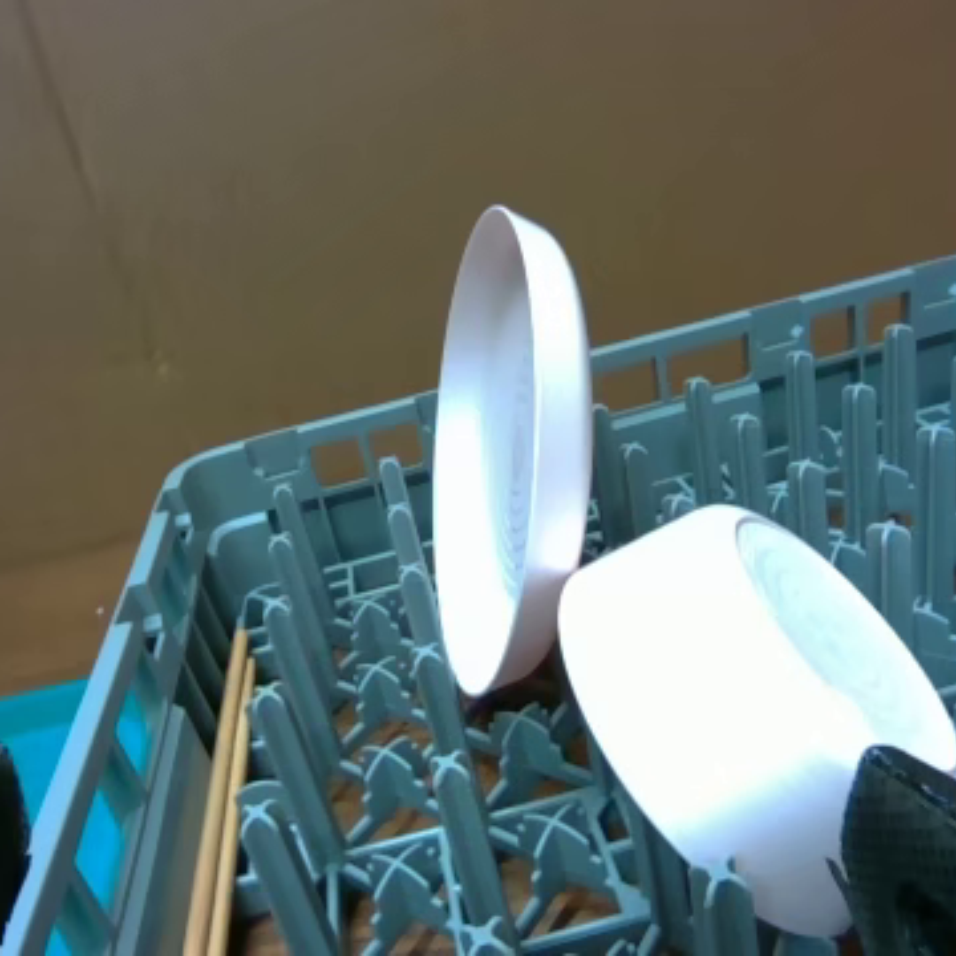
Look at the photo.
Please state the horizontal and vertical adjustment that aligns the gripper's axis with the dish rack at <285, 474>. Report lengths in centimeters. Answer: left 8.0 centimeters; down 12.0 centimeters
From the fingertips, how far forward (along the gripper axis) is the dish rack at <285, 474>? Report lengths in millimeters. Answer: 349 millimeters
